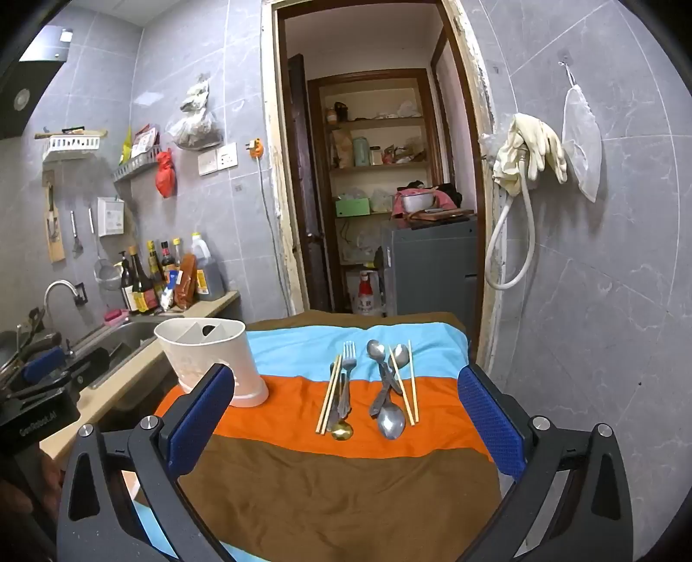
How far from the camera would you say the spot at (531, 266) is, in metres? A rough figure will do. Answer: around 0.73 m
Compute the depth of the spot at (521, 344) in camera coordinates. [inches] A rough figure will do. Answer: around 32 in
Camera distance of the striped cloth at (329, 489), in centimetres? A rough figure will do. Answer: around 23 cm
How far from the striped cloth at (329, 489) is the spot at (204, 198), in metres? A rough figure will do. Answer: around 0.98 m
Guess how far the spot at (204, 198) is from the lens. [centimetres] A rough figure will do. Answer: around 86 cm
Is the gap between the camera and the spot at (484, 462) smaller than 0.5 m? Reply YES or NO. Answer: YES
